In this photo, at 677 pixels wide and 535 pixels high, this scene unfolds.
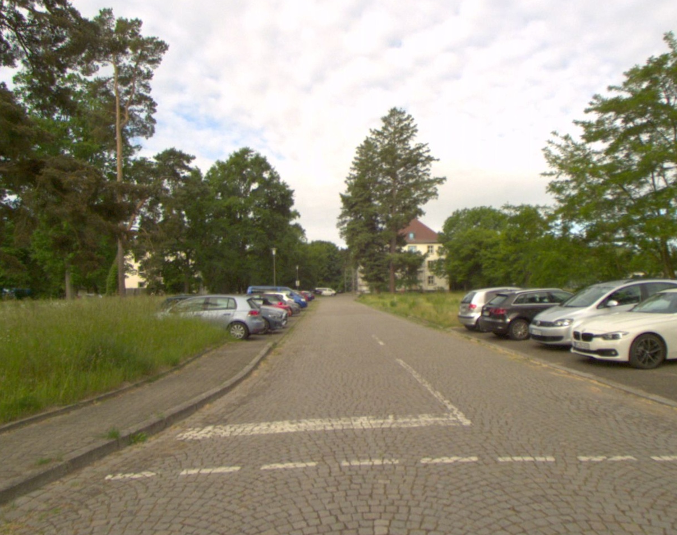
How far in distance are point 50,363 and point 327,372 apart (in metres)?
4.98

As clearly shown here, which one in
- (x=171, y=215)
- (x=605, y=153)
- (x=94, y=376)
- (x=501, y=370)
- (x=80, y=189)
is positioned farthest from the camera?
(x=171, y=215)

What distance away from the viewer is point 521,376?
372 inches

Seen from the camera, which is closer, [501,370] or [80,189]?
[501,370]

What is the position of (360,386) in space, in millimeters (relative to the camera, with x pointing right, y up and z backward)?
(393, -2082, -8781)

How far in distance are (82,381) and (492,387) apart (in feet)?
21.2

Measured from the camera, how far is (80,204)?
1503 centimetres

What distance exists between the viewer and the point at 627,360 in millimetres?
8866

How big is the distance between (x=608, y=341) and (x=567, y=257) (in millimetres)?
11369

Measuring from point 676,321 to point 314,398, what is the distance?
6.71m

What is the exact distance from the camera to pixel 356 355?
1283 centimetres

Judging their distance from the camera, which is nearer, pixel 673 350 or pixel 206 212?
pixel 673 350

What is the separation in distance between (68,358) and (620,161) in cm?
2075

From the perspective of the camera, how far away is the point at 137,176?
2435 inches

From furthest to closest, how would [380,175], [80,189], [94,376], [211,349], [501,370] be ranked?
[380,175] > [80,189] > [211,349] > [501,370] > [94,376]

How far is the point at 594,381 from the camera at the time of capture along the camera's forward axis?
8.97m

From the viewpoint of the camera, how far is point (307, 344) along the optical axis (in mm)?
15635

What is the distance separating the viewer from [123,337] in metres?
9.03

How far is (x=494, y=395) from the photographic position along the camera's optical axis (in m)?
7.83

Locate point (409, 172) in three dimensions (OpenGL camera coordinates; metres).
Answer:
(10.96, 14.45, -79.43)

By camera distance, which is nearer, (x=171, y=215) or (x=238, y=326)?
(x=238, y=326)

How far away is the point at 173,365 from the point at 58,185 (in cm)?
1072

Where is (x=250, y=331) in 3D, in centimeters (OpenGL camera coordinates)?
(-276, -202, -1597)
